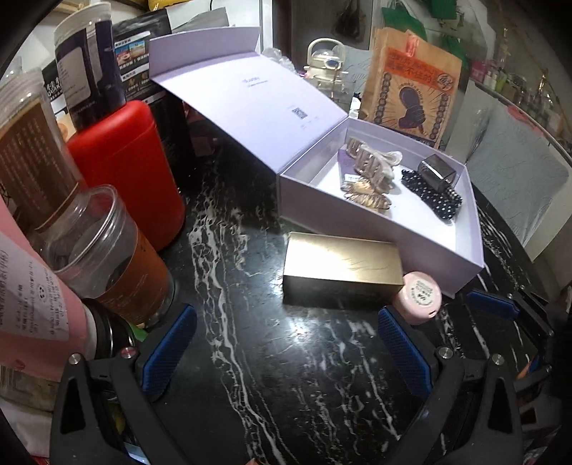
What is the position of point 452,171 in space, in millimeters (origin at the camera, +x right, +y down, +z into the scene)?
(220, -93, 216)

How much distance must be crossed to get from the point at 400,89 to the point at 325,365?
382 millimetres

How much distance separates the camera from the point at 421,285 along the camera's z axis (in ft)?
0.545

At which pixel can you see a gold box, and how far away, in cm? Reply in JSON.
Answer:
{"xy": [341, 259], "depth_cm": 16.7}

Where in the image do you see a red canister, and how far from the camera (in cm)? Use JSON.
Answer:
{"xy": [132, 172], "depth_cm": 14.0}

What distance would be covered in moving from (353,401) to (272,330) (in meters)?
0.089

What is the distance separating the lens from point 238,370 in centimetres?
14.7

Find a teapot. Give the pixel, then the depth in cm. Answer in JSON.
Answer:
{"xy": [327, 68], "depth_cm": 36.2}

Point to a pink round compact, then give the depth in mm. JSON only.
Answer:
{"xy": [418, 295], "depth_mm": 160}

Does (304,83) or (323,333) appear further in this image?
(304,83)

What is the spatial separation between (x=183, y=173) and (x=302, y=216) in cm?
20.7

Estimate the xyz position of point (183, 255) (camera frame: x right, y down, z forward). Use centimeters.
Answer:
(-10.6, 1.3, 21.2)

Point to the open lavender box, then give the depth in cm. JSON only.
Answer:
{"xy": [375, 229], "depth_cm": 18.1}

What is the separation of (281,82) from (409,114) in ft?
0.700

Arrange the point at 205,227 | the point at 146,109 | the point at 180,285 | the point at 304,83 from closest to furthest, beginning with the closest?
the point at 146,109 → the point at 180,285 → the point at 205,227 → the point at 304,83

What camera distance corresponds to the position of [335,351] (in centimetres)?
15.7

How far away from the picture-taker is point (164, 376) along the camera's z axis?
6.7 centimetres

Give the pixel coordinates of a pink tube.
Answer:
(32, 297)

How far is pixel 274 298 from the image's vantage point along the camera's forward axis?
0.186m

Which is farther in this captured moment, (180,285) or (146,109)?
(180,285)

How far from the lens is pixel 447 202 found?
23.5cm

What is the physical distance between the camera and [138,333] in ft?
0.409

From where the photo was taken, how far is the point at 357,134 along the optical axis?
1.053ft
